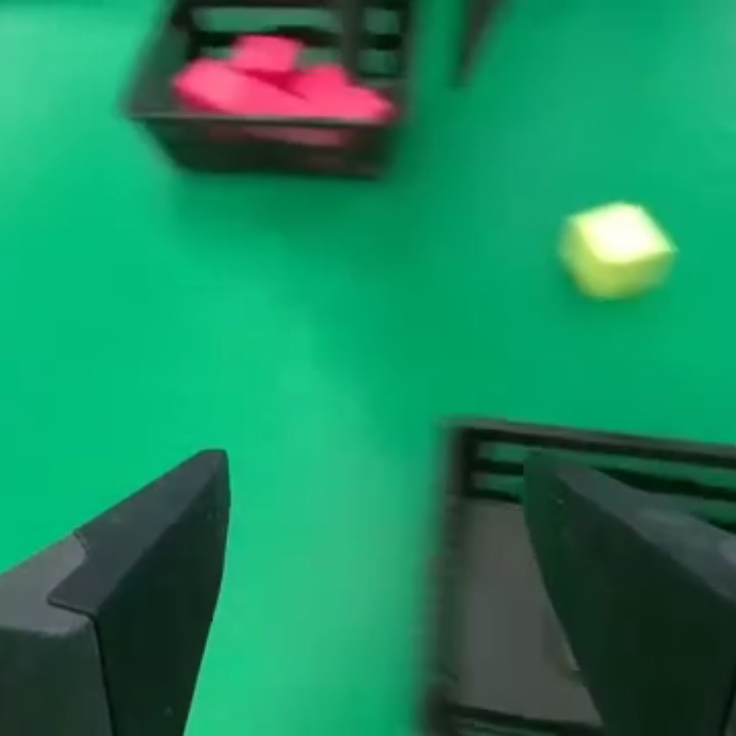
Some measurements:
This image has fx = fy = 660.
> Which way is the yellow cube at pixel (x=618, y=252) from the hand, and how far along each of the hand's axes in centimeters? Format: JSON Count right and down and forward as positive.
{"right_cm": 13.1, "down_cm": -0.4, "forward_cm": 21.4}
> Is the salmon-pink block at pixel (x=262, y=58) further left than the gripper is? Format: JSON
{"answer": true}
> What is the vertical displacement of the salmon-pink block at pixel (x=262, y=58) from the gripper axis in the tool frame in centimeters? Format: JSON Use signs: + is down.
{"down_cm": -9.9}
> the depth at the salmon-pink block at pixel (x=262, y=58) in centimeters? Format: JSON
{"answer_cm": 39.4}
